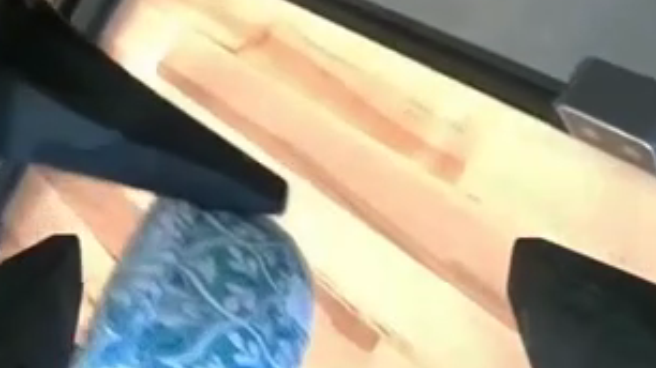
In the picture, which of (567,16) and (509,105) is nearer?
(509,105)

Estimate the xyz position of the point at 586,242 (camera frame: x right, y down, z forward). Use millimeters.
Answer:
(120, 27, 344)

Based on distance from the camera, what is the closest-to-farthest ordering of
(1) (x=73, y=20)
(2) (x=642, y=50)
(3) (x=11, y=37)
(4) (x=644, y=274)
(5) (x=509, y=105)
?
(3) (x=11, y=37), (4) (x=644, y=274), (5) (x=509, y=105), (1) (x=73, y=20), (2) (x=642, y=50)

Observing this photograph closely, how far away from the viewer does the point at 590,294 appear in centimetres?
9.2

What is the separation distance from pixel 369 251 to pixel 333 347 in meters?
0.058

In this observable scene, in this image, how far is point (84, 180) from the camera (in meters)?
0.570

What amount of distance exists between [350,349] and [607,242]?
0.145 m

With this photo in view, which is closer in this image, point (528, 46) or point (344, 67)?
point (344, 67)

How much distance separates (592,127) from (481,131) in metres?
0.087

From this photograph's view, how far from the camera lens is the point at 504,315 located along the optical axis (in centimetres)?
35.5

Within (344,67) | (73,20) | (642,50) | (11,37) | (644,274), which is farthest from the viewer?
(642,50)

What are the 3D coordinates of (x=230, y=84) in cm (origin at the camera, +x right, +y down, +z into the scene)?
(-7.3, -7.4, 50.7)

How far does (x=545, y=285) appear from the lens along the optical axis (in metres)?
0.104

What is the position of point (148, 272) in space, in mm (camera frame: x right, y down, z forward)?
(-33, 16, 125)

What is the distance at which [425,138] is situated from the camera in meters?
0.406

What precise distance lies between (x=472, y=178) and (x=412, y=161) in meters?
0.038

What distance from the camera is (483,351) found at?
0.355m

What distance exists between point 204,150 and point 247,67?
372mm

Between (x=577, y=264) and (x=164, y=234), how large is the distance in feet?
0.239

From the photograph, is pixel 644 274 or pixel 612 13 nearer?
pixel 644 274

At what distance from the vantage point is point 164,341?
0.120m

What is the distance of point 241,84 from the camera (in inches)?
19.72

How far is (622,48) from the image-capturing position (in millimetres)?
1299
